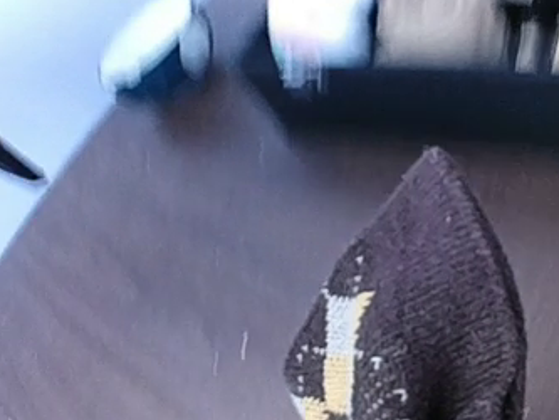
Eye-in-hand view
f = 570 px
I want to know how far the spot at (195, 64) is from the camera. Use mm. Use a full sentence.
The z-distance from the camera to the spot at (195, 64) is 493 millimeters.
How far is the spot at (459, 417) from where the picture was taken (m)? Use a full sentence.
Looking through the camera, the spot at (459, 417) is about 0.095 meters away.
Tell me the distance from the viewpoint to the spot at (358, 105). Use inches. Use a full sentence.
The estimated depth of the spot at (358, 105) from the camera is 12.7 inches.
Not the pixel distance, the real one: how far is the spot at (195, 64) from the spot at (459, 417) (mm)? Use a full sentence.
The segment joining the spot at (195, 64) and the spot at (459, 417) has a length of 444 millimeters.
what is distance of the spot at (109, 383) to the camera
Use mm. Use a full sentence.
The spot at (109, 383) is at a depth of 368 millimeters.
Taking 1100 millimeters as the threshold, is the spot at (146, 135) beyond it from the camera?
Nope.
